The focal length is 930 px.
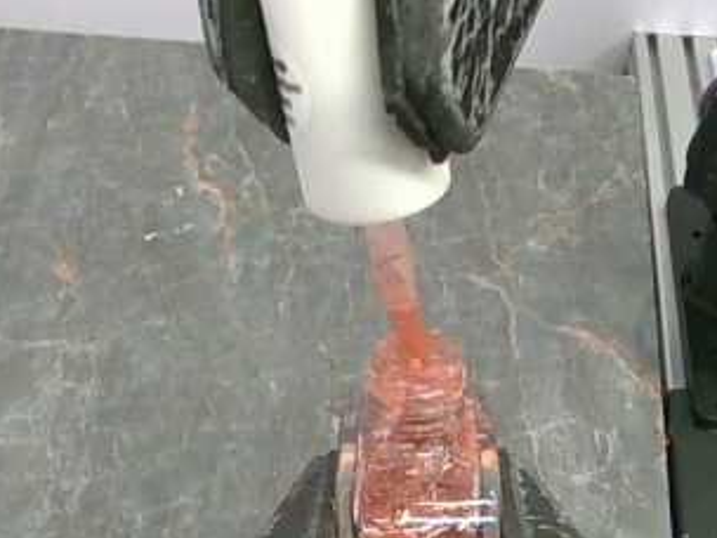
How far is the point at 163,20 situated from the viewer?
2.707 ft

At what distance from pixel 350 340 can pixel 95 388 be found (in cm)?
14.5

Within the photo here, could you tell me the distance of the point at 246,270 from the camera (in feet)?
1.932

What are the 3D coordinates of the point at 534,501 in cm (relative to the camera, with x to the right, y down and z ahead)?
(2.4, 3.2, 12.3)

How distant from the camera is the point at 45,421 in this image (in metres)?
0.508

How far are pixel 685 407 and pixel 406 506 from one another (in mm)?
427

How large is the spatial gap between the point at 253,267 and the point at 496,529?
488mm

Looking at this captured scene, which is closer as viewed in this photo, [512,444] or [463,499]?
[463,499]

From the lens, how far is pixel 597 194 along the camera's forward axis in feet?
2.073

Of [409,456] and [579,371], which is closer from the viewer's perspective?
[409,456]

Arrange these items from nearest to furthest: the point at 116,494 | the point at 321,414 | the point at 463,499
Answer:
the point at 463,499, the point at 116,494, the point at 321,414

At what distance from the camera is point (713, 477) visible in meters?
0.462

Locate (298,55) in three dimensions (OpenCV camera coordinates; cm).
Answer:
(-0.5, -2.0, 9.0)

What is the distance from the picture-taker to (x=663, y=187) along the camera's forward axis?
0.635 m

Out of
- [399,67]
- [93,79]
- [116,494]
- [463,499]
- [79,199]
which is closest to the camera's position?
[399,67]

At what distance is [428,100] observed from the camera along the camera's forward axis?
87 mm

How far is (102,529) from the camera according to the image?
0.458m

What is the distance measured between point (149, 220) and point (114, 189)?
43mm

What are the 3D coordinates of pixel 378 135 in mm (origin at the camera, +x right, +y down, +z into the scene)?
(2, -13, 93)

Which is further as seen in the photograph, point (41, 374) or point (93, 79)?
point (93, 79)

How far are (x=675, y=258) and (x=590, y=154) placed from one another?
0.404 ft

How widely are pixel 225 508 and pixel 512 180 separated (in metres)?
0.310

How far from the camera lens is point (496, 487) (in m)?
0.111
